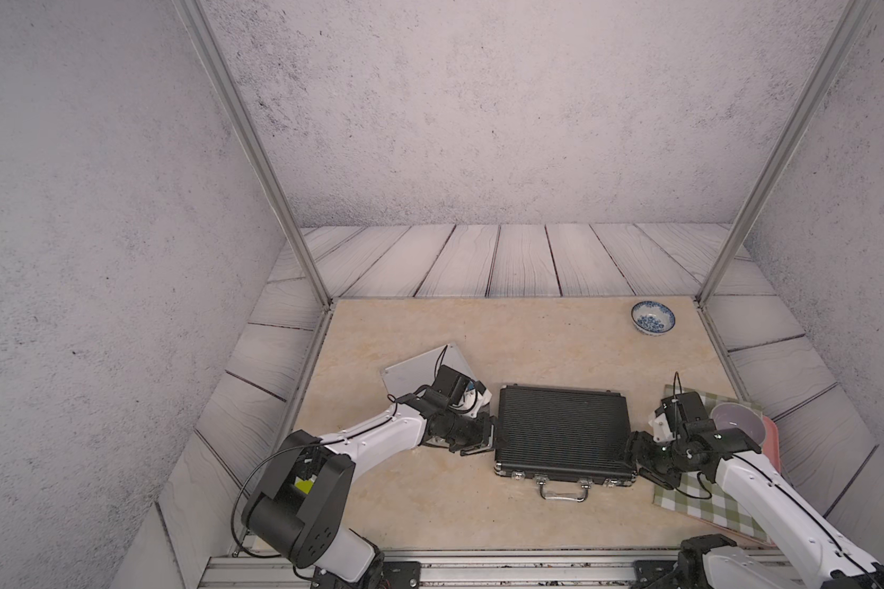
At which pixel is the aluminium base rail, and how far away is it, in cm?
(399, 586), 74.0 cm
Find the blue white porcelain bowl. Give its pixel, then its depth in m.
(654, 319), 1.157 m
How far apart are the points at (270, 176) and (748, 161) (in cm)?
112.3
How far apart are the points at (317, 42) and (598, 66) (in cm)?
54.7
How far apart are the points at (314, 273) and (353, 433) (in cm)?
78.0
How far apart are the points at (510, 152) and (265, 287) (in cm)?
66.8
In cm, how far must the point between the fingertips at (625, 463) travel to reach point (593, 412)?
13.4
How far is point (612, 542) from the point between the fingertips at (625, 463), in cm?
15.4
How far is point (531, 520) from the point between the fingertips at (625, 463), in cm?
22.7
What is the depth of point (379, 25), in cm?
74.6
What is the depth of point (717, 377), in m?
1.058
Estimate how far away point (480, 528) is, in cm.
81.6
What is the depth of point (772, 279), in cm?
97.2
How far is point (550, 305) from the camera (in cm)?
123.2
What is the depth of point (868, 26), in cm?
71.6
